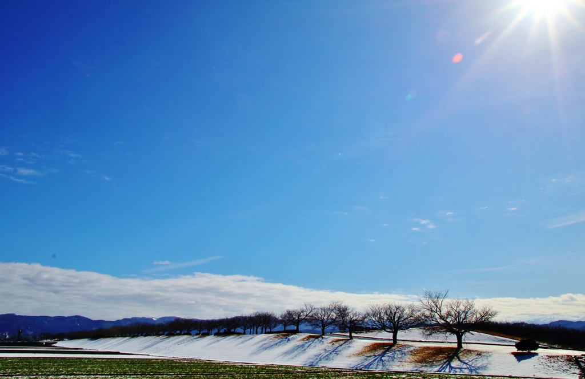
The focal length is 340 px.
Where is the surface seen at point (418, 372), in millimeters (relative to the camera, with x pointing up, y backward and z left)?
(-22518, -41688, -15492)

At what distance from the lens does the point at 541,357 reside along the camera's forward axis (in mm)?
40875

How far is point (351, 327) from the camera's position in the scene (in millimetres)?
75375

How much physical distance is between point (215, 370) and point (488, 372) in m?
31.3

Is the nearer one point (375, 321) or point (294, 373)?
point (294, 373)

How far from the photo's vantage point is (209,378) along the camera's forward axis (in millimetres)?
27688

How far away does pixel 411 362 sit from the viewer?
1907 inches

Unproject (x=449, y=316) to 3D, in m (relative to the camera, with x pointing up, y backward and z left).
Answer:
(-21.06, -56.16, -26.07)

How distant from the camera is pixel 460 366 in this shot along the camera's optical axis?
43.2m

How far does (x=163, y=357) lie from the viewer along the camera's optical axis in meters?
62.4

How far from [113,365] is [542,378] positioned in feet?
156

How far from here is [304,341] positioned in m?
72.8

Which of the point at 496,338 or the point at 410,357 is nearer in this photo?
the point at 410,357

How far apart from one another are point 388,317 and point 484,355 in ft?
77.1

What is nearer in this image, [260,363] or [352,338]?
[260,363]

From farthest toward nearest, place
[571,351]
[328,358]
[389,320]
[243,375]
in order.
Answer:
[389,320], [328,358], [571,351], [243,375]

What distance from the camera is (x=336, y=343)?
6619 cm

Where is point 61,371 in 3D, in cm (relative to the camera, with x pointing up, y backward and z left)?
(-1736, -3234, 2199)

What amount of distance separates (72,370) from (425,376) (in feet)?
111

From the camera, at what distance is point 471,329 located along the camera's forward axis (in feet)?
176

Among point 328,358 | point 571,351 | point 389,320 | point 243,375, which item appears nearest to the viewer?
point 243,375

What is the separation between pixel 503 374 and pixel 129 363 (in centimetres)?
4524

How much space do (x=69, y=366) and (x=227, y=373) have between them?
19.8 meters
